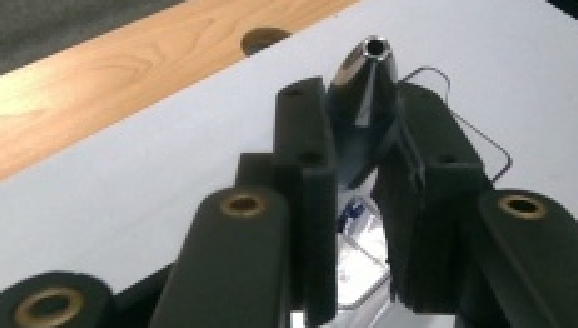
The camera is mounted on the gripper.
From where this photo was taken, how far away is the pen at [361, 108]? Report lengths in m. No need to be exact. 0.10 meters
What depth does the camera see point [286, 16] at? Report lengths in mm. 469 millimeters
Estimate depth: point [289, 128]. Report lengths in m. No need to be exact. 0.10 meters
